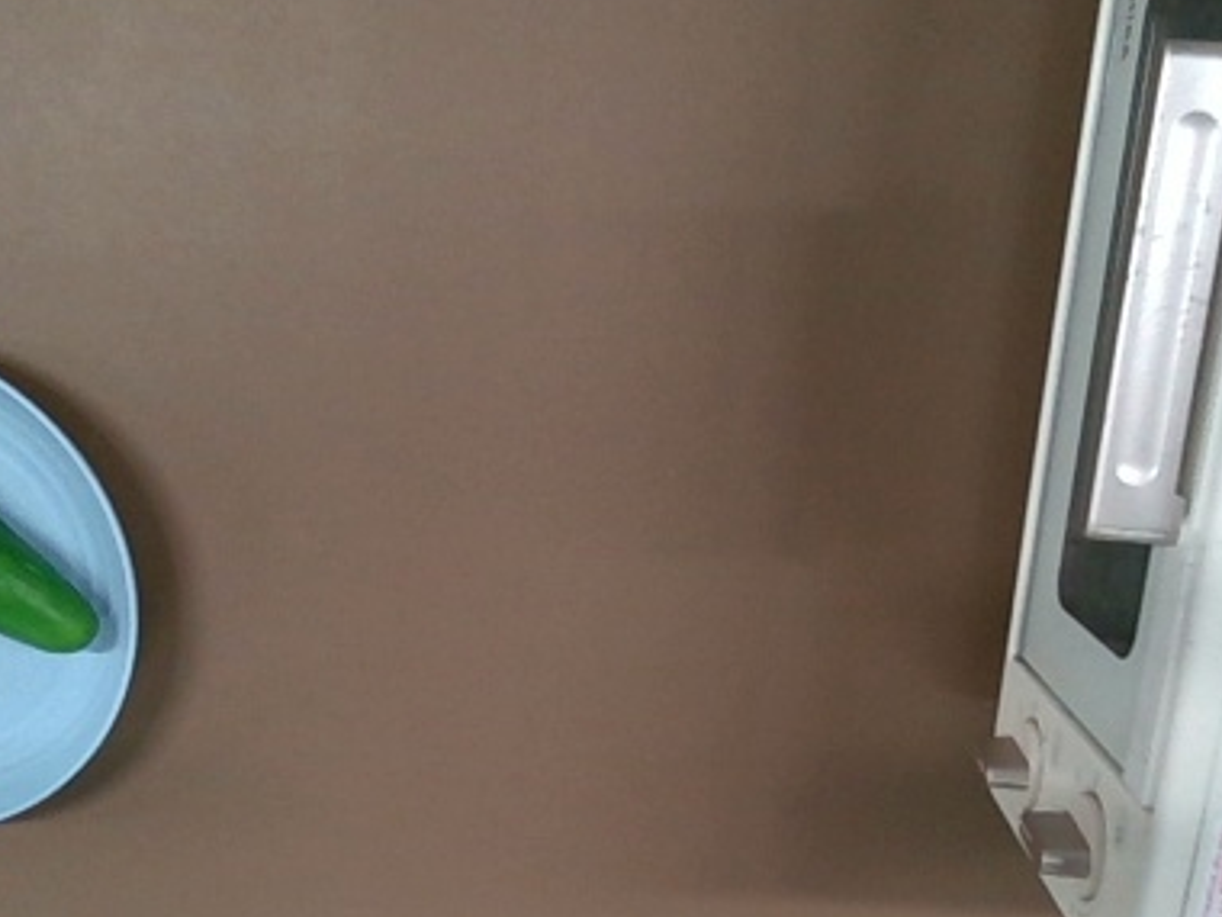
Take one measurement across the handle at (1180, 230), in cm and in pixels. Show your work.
True span ≈ 13.3 cm
Opposite edges: (1126, 539), (1214, 42)
Span in pixels = √((1214 - 1126)² + (539 - 42)²) = 505 px
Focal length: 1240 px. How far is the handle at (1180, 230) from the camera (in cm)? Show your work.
Depth = focal length × true span / span in pixels = 1240 × 13.3 / 505 = 32.7 cm
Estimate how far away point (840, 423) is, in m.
0.535
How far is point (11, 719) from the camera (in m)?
0.566
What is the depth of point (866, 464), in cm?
54.0
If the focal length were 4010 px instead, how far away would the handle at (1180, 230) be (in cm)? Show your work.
Depth = focal length × true span / span in pixels = 4010 × 13.3 / 505 = 105.6 cm
